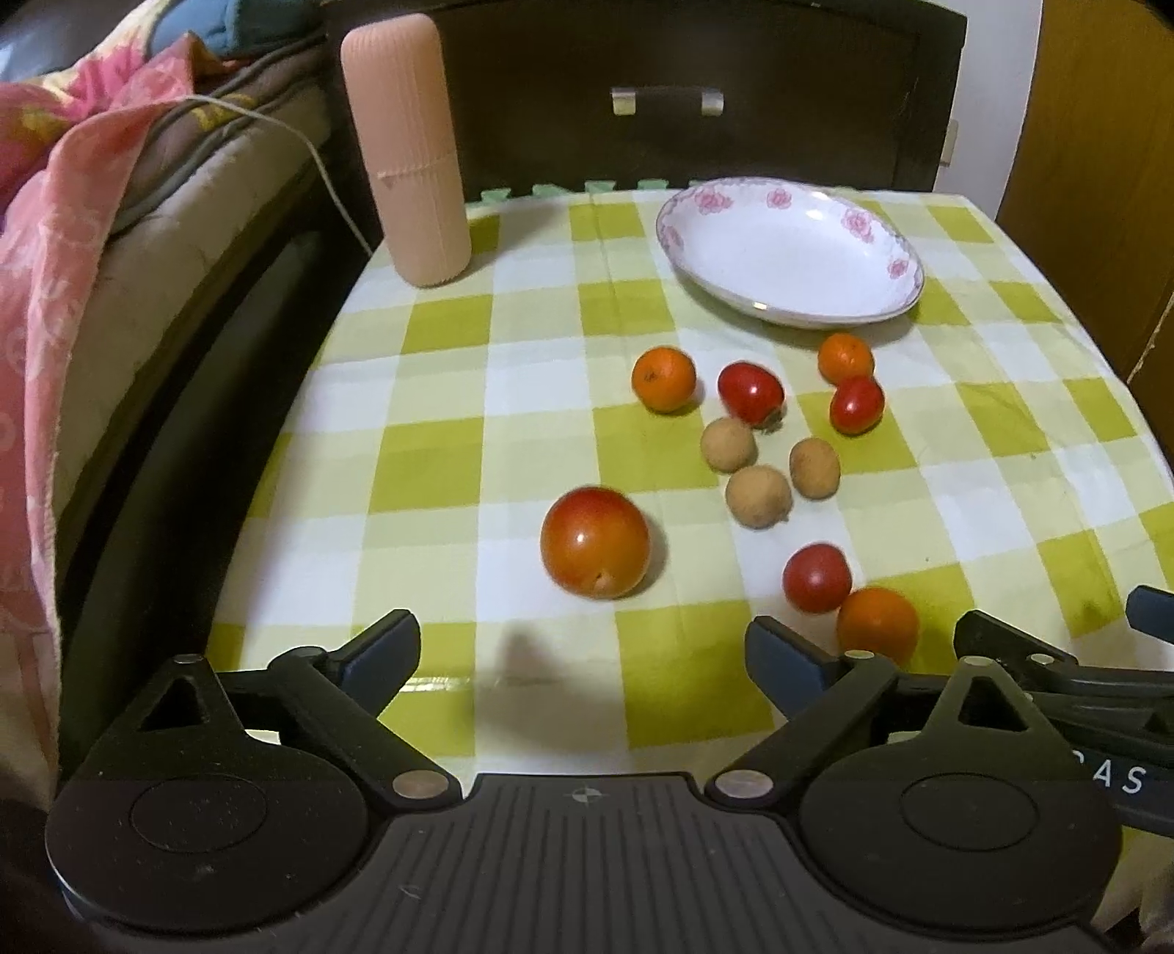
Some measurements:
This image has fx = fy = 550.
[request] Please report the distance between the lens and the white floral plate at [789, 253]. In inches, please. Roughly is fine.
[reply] 14 in
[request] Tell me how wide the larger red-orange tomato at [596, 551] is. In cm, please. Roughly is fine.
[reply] 4 cm
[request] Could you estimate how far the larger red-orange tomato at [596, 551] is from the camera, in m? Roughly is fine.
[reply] 0.20 m
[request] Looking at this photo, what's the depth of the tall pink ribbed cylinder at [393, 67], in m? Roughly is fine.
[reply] 0.22 m
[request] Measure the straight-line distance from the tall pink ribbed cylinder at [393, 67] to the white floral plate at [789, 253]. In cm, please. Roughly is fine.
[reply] 29 cm
